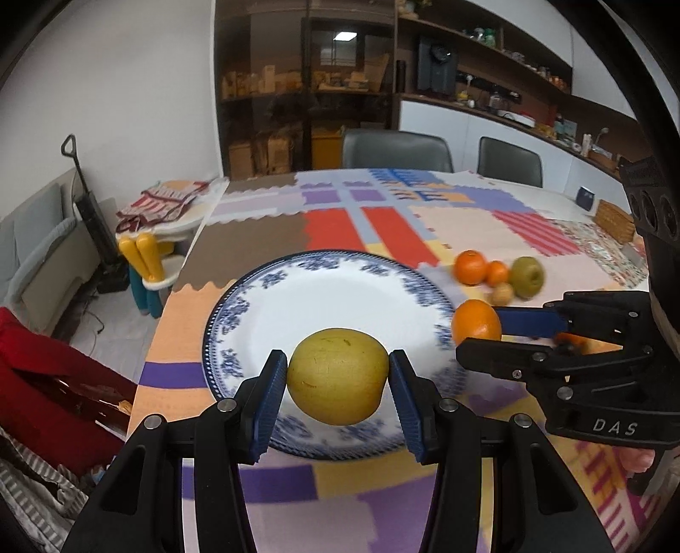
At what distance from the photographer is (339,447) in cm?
13.5

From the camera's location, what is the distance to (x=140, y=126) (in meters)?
0.99

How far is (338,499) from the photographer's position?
119mm

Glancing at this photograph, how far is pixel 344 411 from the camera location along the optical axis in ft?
0.33

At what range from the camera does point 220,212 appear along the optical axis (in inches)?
16.72

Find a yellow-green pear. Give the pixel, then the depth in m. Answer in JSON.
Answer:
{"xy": [338, 375], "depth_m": 0.102}

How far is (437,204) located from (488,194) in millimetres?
231

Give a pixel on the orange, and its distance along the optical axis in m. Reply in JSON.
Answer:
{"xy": [475, 324], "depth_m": 0.131}

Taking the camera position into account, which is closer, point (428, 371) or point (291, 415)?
point (291, 415)

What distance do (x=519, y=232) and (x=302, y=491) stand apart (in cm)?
50.7

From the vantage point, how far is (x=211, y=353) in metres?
0.18

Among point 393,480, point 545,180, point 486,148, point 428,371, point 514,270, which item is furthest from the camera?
point 545,180

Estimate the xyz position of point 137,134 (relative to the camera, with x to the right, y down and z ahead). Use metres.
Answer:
(-1.206, -0.931, 1.013)

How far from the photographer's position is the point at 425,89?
3.837ft

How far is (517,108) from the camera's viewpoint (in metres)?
1.28

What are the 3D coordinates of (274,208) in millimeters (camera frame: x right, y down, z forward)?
(-107, -139, 425)

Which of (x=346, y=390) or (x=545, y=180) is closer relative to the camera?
(x=346, y=390)

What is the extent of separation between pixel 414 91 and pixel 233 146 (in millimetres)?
1105

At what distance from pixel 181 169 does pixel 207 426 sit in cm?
169.1
